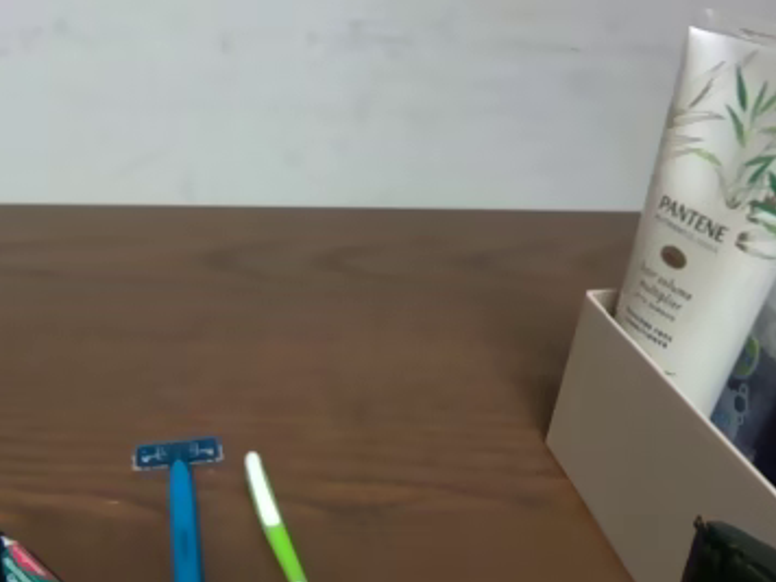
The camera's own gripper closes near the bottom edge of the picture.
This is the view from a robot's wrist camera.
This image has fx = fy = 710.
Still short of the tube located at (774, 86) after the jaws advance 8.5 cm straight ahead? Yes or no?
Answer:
yes
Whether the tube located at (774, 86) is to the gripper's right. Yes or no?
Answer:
yes
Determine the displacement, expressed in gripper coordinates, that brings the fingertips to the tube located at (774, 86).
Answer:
right: 14.9 cm / up: 3.8 cm / forward: 17.5 cm
